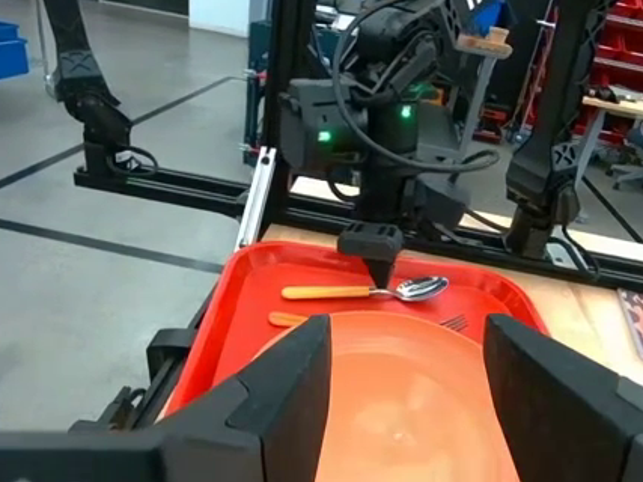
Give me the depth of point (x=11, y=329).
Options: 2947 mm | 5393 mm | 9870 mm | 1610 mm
1610 mm
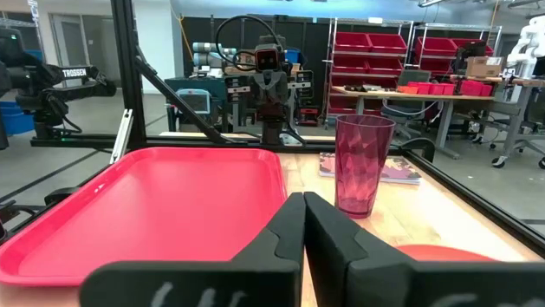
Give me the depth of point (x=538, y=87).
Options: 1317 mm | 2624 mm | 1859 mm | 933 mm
2624 mm
